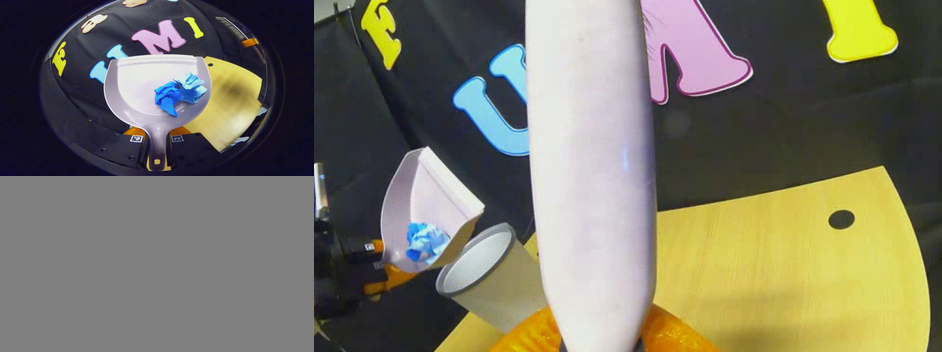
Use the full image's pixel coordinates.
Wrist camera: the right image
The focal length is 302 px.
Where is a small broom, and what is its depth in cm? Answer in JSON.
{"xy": [591, 167], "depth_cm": 8.1}
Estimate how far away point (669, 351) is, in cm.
8.3
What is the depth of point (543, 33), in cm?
8.0
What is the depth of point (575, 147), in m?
0.081
